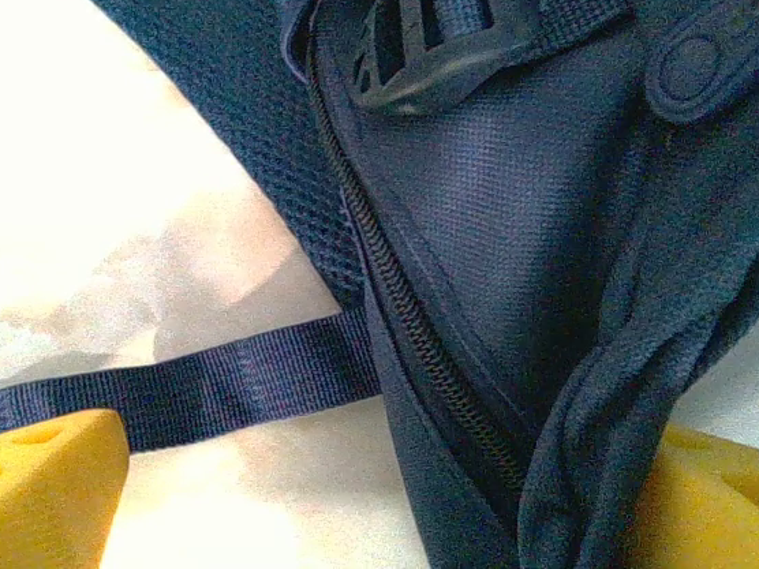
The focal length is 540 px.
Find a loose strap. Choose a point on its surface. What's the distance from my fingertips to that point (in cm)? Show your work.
Where the fingertips would meet: pixel (357, 441), depth ≈ 9.4 cm
Loose strap: pixel (198, 392), depth ≈ 14.8 cm
Ahead = object depth − fingertip depth = 14.8 − 9.4 = 5.4 cm
Right of the fingertips ≈ -4.4 cm
Down from the fingertips ≈ 0.6 cm
Total distance = √(ahead² + right² + down²) = √(5.4² + (-4.4)² + 0.6²) = 7.0 cm
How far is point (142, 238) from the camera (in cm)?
16.2
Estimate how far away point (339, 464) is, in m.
0.15
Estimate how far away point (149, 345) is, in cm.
15.3
